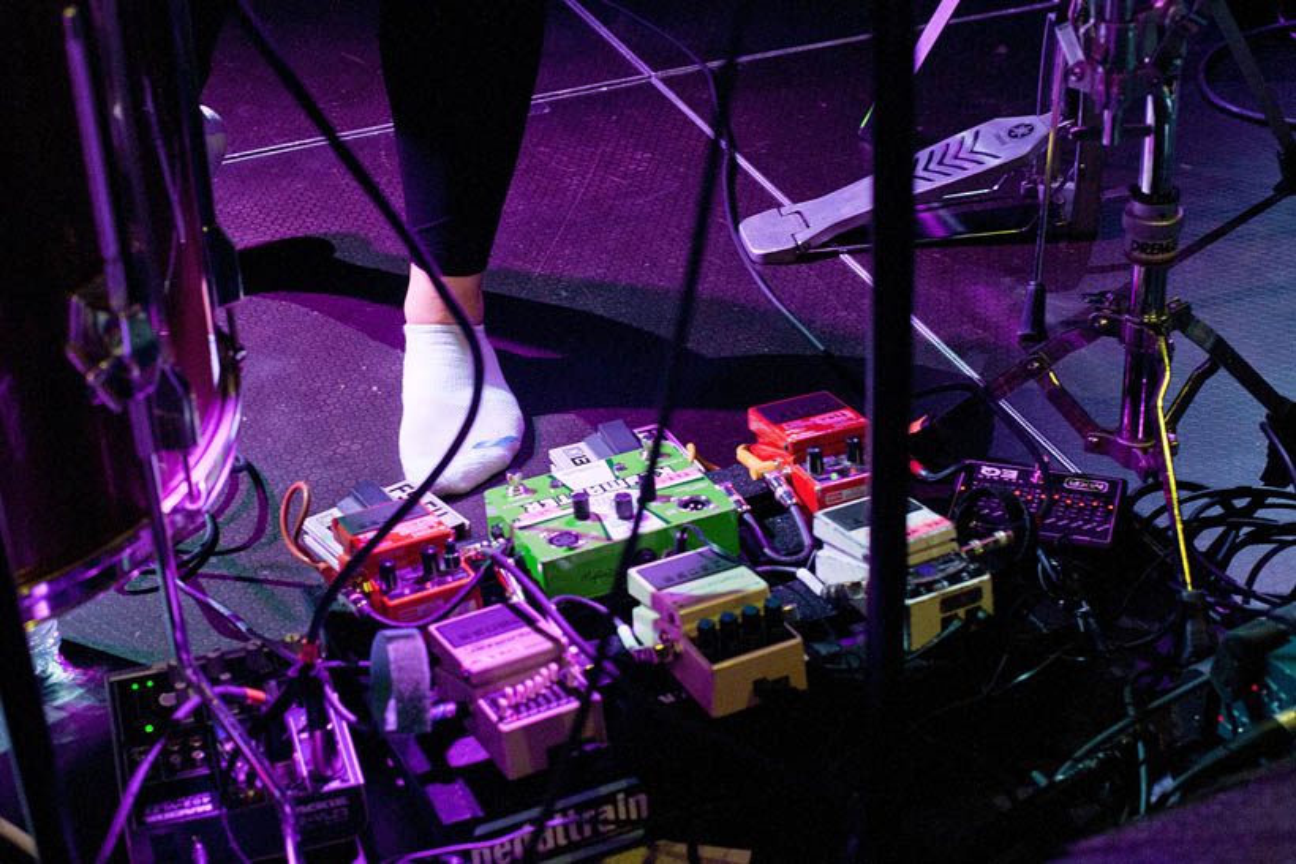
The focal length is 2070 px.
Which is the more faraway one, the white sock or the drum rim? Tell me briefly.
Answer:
The white sock is the more distant one.
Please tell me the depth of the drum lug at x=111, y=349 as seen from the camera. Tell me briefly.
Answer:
It's 1.2 m away.
